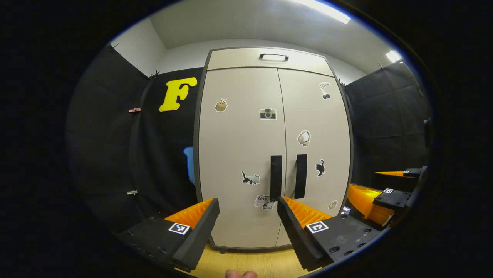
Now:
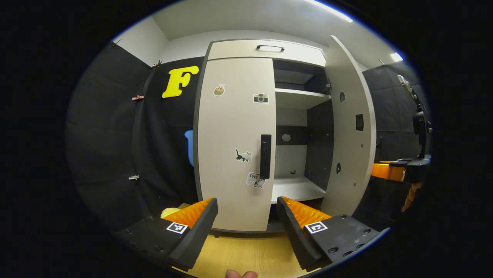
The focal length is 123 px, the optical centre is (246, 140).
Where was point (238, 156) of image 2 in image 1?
[245, 178]
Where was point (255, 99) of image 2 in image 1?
[261, 115]
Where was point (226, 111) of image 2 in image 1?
[230, 129]
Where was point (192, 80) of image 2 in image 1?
[191, 93]
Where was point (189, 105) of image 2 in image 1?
[188, 120]
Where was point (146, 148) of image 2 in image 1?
[144, 163]
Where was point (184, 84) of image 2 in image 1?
[182, 97]
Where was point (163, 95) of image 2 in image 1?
[160, 109]
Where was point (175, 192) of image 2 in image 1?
[175, 209]
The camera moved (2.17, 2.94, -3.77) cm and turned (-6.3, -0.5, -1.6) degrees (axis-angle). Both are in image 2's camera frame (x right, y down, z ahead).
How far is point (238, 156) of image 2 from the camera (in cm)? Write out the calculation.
Match in image 1: (245, 178)
Lens distortion: too large to triangulate
Depth: about 38.1 cm
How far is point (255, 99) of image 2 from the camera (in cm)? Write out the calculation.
Match in image 1: (261, 115)
Lens distortion: too large to triangulate
Depth: about 37.1 cm
